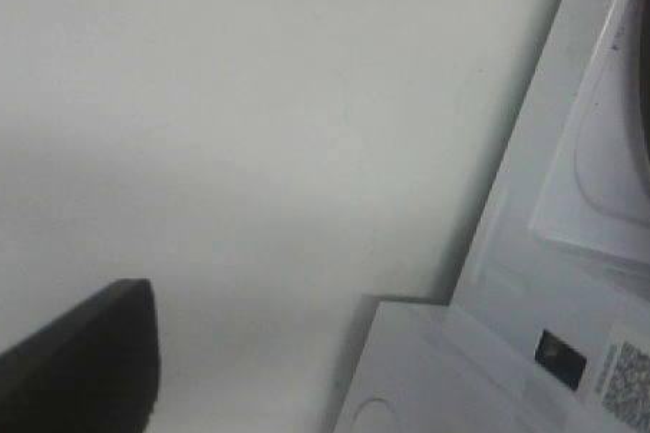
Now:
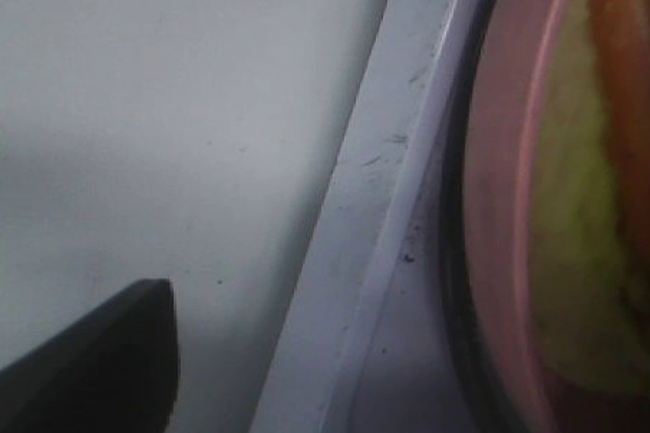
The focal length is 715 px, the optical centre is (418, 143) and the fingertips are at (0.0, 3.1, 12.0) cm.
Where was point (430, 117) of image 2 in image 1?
out of view
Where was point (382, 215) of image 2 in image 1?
[607, 13]
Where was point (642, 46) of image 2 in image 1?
out of view
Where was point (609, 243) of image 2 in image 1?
out of view
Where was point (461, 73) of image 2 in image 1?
out of view
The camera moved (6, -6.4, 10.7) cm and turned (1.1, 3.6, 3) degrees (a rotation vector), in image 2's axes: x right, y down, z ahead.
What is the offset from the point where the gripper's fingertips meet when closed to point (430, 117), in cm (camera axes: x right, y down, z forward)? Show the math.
In image 1: out of view, so can't triangulate
Depth by eye ≈ 17.0 cm
Right of the camera = (x − centre x) × depth / focal length = (430 − 418) × 17.0 / 715 = 0.3 cm
Down from the camera = (y − centre y) × depth / focal length = (117 − 143) × 17.0 / 715 = -0.6 cm
From the fingertips = (right, down, depth) − fingertips = (0.3, -0.6, 17.0) − (0.0, 3.1, 12.0) = (0.3, -3.7, 5.0) cm
Between the fingers? no
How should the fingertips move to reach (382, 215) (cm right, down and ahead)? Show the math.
In image 1: (607, 13)
Lens distortion: small
Corrected for the turn = (607, 13) rotated by (-1.1, -3.6, -3) degrees = (553, 20)
Shift in y = 20 − 215 = -195 px
Pixels from centre = 20 − 143 = -123 px
Depth = (focal length × move down − pixels from centre × move ahead) / shift = (715 × (-6.4) − (-123) × 10.7) / (-195) = (-4576 − (-1316.1)) / (-195) = -3259.9 / (-195) = 16.7 cm
Right of the camera = (x − centre x) × depth / focal length = (382 − 418) × 16.7 / 715 = -0.8 cm
Down from the camera = (y − centre y) × depth / focal length = (215 − 143) × 16.7 / 715 = 1.7 cm
From the fingertips = (right, down, depth) − fingertips = (-0.8, 1.7, 16.7) − (0.0, 3.1, 12.0) = (-0.8, -1.4, 4.7) cm
Between the fingers? no
